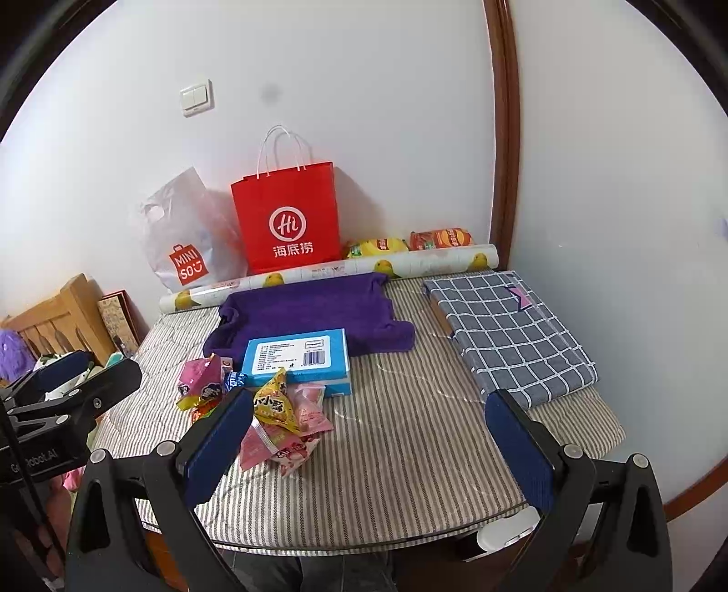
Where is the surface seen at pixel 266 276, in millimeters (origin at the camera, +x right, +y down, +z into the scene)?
(-232, -74, 603)

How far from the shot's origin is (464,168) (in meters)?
0.68

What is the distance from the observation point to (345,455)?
1.041 feet

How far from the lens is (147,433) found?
0.32 meters

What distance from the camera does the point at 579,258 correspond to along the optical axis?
481 millimetres

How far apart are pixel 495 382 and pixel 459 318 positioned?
0.14 m

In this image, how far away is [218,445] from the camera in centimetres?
7.6

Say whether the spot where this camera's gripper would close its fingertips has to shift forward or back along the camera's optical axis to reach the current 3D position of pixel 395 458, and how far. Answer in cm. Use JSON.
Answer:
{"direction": "forward", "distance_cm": 18.0}

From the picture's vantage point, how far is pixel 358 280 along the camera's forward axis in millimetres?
611

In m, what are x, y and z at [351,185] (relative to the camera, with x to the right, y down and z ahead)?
(-0.045, -0.318, 0.673)

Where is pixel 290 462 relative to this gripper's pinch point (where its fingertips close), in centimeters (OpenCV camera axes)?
(-9.4, 14.2, 15.5)

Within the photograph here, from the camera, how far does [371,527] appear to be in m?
0.24

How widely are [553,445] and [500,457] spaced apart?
29.0cm

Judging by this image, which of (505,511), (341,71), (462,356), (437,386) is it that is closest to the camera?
(505,511)

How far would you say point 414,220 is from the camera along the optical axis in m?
0.75

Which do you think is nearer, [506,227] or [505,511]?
[505,511]

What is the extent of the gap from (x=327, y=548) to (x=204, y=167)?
81.5 centimetres

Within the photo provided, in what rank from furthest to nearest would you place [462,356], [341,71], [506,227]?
1. [506,227]
2. [341,71]
3. [462,356]

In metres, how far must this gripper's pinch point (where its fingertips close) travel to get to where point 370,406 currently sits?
0.27

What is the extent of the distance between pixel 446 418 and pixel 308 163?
634mm

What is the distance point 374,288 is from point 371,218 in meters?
0.26

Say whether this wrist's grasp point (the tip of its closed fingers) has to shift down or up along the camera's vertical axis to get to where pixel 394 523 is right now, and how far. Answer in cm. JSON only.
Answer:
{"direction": "down", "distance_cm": 19.8}

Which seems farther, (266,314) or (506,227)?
(506,227)

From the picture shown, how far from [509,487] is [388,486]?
0.487ft

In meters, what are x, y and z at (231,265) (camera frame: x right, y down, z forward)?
(-0.338, -0.108, 0.625)

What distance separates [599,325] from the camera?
0.44 metres

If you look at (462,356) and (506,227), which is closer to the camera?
(462,356)
